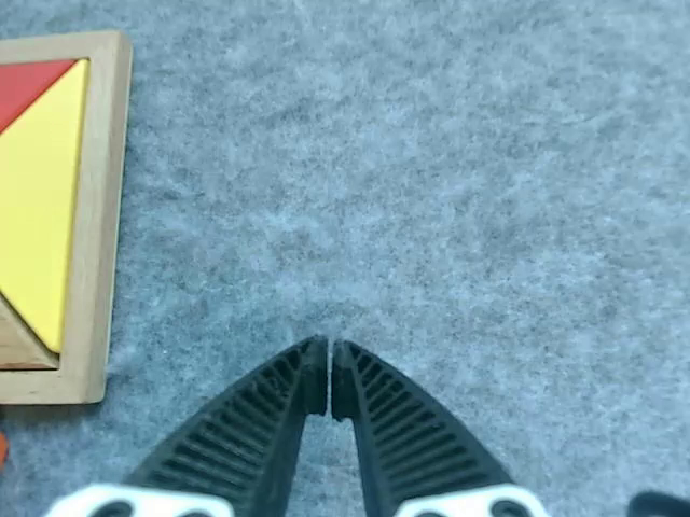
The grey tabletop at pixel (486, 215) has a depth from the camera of 14.4 centimeters.
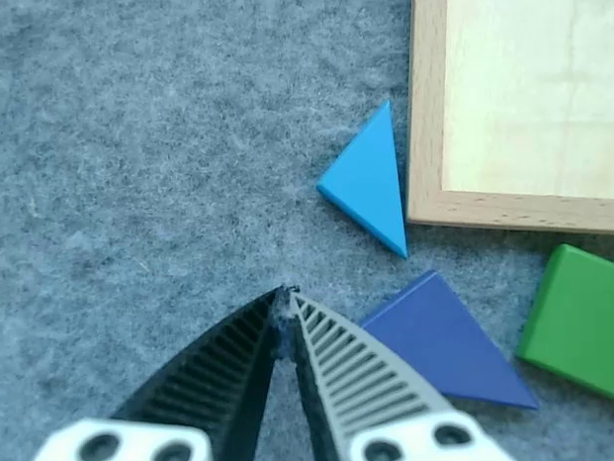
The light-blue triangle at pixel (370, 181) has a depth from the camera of 12.7 centimeters.
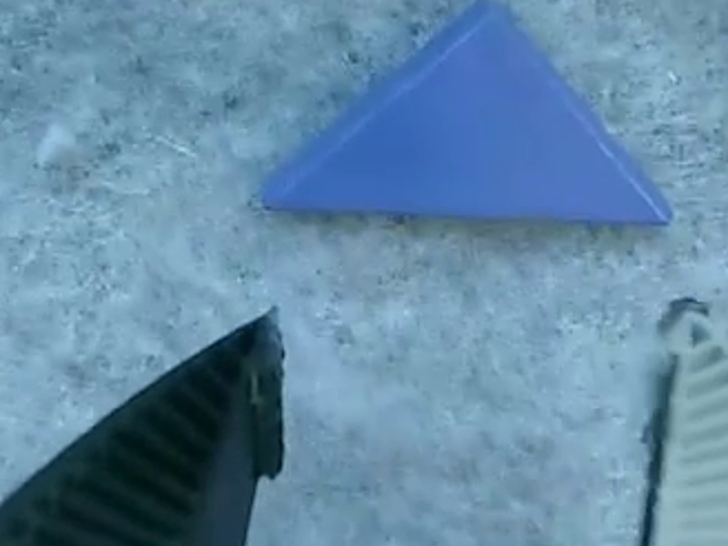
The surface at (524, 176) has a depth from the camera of 15.3 centimeters.
